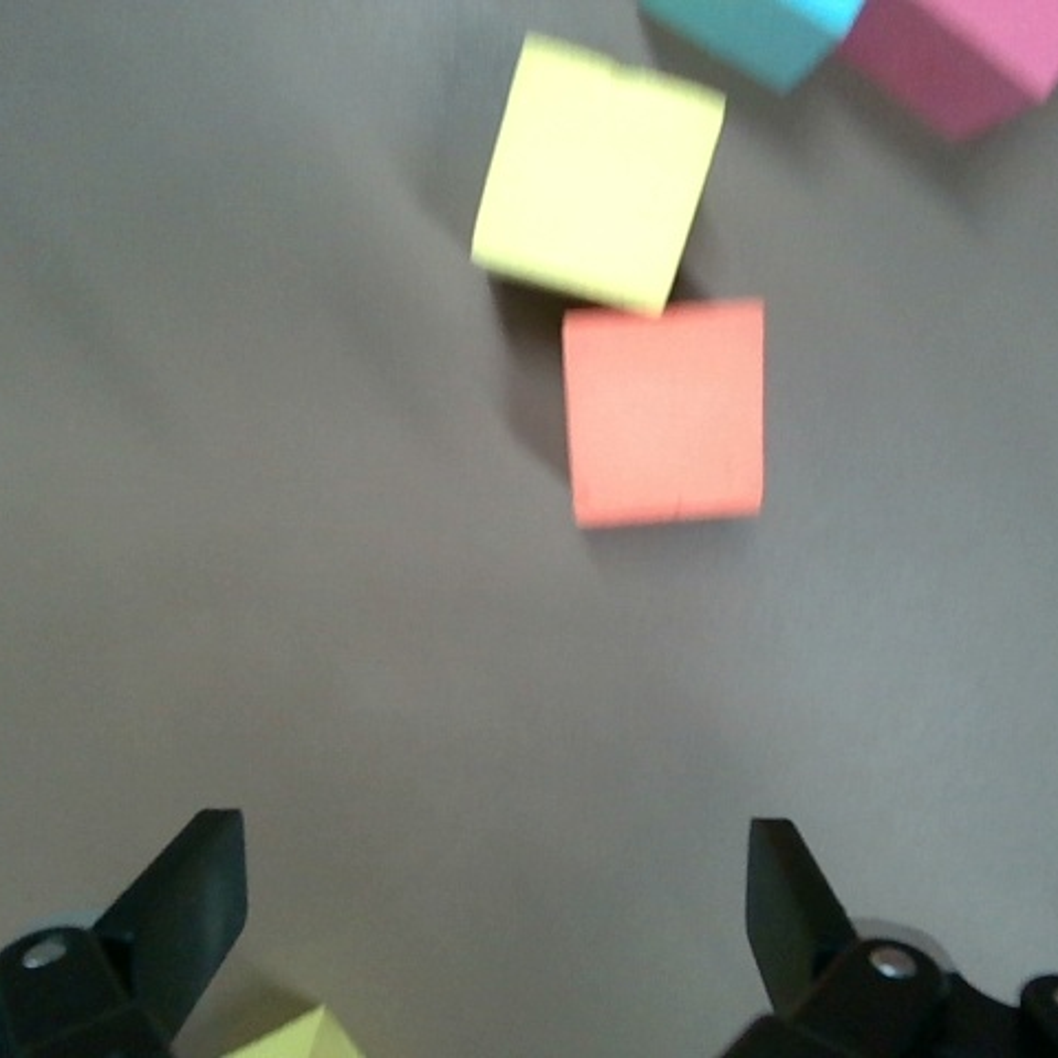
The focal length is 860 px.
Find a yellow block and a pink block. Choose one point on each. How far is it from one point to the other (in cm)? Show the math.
Yellow block: pixel (605, 148), depth ≈ 23.7 cm
Pink block: pixel (968, 65), depth ≈ 25.0 cm
Offset in the image plane ≈ 11.3 cm
Depth offset = 25.0 - 23.7 = 1.3 cm
Straight-line distance = √(offset in the image plane² + depth offset²) = √(11.3² + 1.3²) = 11.4 cm
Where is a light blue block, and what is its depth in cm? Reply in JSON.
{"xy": [776, 42], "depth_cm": 26.2}
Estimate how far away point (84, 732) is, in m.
0.348
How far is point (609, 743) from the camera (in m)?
0.352
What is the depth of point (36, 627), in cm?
33.6
